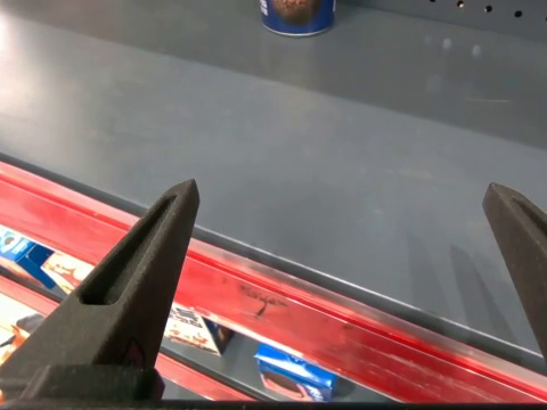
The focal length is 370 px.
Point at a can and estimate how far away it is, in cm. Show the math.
Position in the image: (292, 22)
Endpoints: (263, 18), (333, 18)
Apparent size = 333 − 263 = 70 px
Real size ≈ 5.5 cm
Depth = focal length × real size ÷ apparent size = 370 × 5.5 ÷ 70 = 29.1 cm
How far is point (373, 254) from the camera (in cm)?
16.5
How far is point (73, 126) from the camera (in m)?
0.217
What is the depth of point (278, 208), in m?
0.182
